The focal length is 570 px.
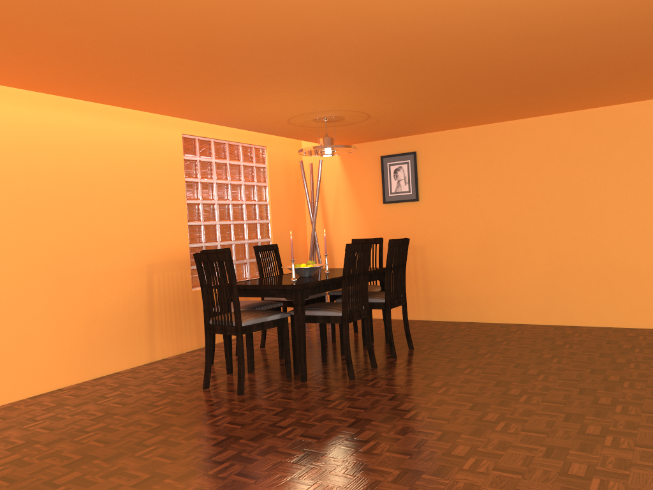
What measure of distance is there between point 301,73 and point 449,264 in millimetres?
2688

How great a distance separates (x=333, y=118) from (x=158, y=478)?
2.82m

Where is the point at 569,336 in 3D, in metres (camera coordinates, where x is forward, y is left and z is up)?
(4.17, -1.80, -0.68)

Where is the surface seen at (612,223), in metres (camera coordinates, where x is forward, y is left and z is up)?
(4.38, -2.22, 0.17)

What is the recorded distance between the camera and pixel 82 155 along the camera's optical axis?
146 inches

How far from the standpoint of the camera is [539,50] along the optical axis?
280 centimetres

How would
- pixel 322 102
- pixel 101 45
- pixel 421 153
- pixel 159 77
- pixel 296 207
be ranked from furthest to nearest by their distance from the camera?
pixel 296 207, pixel 421 153, pixel 322 102, pixel 159 77, pixel 101 45

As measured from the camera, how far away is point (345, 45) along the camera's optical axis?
256 cm

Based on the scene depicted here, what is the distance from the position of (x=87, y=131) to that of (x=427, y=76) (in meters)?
2.24

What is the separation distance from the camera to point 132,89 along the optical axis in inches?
121

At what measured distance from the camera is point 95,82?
9.55 feet

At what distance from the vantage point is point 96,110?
3.82 metres

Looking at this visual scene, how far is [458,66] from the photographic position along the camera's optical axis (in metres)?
3.00

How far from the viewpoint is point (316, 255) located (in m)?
5.85

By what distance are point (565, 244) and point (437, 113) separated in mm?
1502

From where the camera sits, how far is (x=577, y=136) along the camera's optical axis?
4481 millimetres

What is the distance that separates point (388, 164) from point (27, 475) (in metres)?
3.96

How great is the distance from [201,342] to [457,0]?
131 inches

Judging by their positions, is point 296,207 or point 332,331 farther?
point 296,207

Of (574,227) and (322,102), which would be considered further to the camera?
(574,227)

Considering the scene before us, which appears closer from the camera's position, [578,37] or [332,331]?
[578,37]

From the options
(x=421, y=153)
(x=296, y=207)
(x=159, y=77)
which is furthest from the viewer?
(x=296, y=207)

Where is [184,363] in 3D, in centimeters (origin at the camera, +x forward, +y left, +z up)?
(401, 101, -84)
